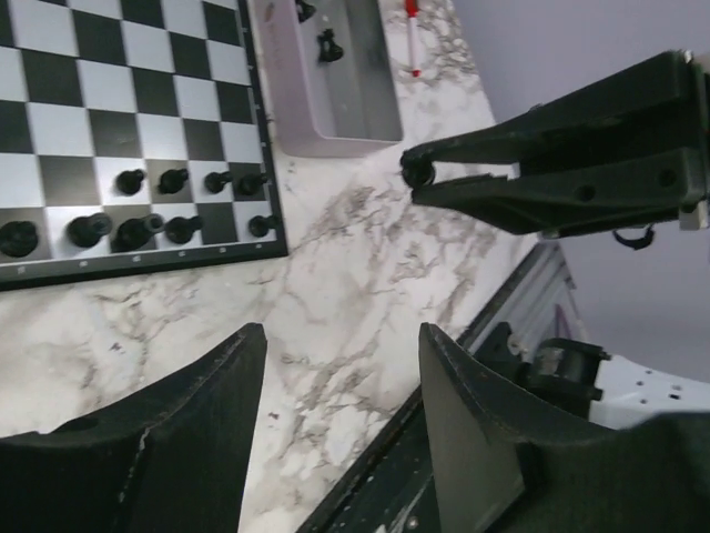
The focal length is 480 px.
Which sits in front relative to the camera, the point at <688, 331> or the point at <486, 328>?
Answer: The point at <486, 328>.
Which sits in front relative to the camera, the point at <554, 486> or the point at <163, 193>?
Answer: The point at <554, 486>.
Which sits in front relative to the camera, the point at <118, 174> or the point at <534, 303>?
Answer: The point at <118, 174>.
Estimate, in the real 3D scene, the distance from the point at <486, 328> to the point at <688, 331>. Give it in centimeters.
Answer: 35.1 cm.
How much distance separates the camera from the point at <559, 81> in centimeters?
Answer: 65.1 cm.
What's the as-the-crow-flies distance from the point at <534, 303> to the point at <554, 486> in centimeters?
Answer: 70.2 cm.
